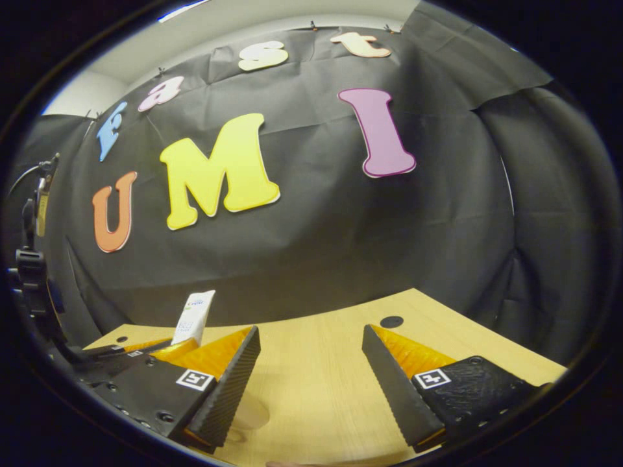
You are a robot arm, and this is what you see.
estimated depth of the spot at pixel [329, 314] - 509 mm
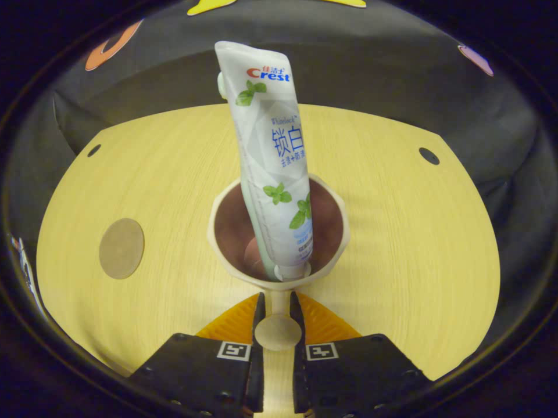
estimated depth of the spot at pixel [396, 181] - 240 mm
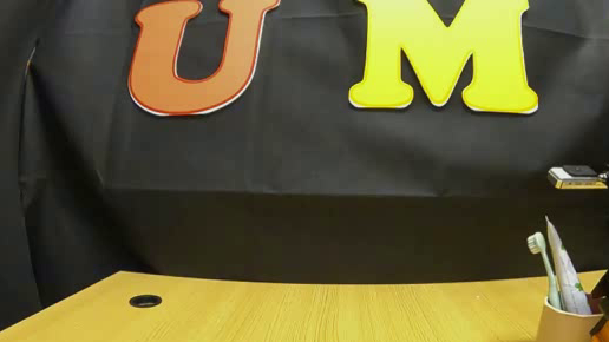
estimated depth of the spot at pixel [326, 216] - 608 mm
